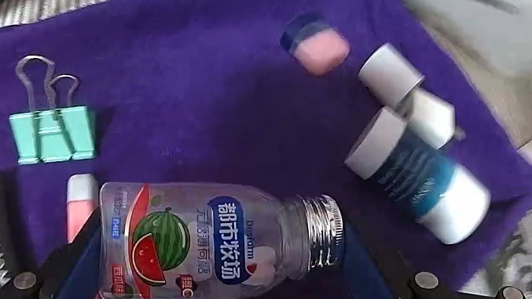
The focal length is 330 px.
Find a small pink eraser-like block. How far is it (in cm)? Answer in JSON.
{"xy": [325, 50], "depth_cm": 18.8}
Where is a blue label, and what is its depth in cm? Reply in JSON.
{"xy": [415, 175], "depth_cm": 13.2}
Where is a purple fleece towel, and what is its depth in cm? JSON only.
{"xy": [186, 75], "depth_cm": 18.7}
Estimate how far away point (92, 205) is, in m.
0.130
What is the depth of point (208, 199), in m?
0.096
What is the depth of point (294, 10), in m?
0.211
